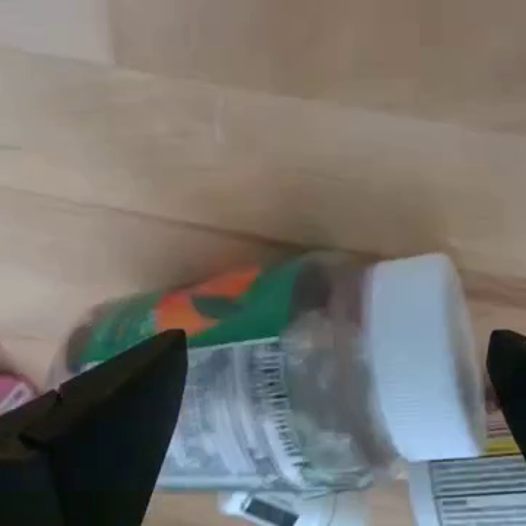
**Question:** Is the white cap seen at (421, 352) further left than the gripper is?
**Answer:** No

